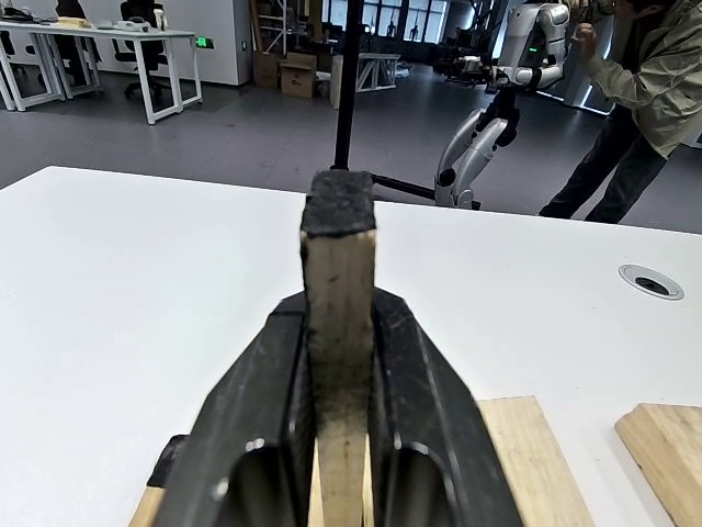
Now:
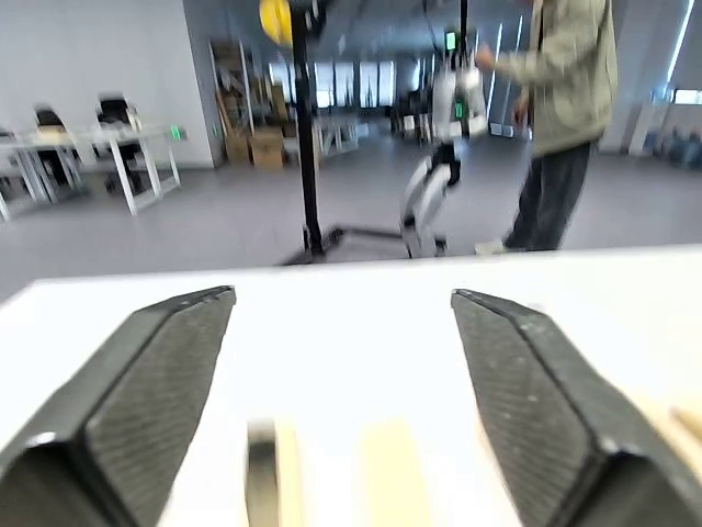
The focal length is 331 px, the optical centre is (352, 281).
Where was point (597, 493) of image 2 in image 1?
on the gripper
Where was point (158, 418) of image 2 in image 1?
on the gripper
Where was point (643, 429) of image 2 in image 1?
on the gripper
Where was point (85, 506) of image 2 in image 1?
on the gripper
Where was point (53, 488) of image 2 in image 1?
on the gripper
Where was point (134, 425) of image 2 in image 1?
on the gripper
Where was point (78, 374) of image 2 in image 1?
on the gripper
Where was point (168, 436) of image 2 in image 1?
on the gripper
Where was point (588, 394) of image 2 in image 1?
on the gripper
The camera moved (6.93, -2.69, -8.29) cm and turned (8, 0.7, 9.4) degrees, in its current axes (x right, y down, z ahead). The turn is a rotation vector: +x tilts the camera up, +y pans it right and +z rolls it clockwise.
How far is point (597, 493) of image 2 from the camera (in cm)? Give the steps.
Same point in image 1: it moves with the camera, so can't triangulate
Estimated depth ~ 4.7 cm
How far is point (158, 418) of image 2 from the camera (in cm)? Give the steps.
Same point in image 1: it moves with the camera, so can't triangulate
Estimated depth ~ 6.2 cm
